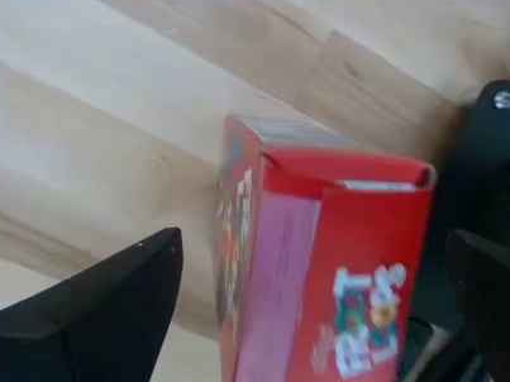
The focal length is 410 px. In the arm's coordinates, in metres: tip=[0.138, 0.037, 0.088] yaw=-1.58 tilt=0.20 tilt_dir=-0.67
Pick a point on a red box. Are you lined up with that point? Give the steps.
Red box: pixel (325, 262)
Where the gripper would land: (316, 244)
Error right in the image ≈ -0.003 m
Error up in the image ≈ 0.004 m
Image right, in the arm's axes = (cos(yaw), sin(yaw)) = (cos(-1.58), sin(-1.58)) = (-0.009, -1.000)
Image up, in the arm's axes = (-sin(yaw), cos(yaw)) = (1.000, -0.009)
Move = error right × image right + error up × image up = -0.003 × (-0.009, -1.000) + 0.004 × (1.000, -0.009) = (0.004, 0.003) m
New position = tip + move = (0.138, 0.037) + (0.004, 0.003) = (0.142, 0.040) m
Distance to move = √(0.004² + 0.003²) = 0.005 m
Lined up (within 0.02 m)? 0.005 < 0.02, so yes
